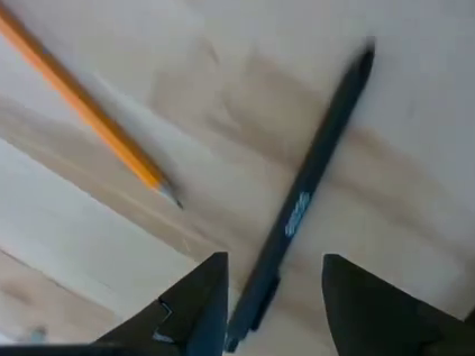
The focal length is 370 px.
Estimate how far the orange pencil sits to the left or right of the gripper tips. (in metres)
0.072 left

Looking at this photo, what's the depth of the orange pencil in metres? Just the number.
0.148

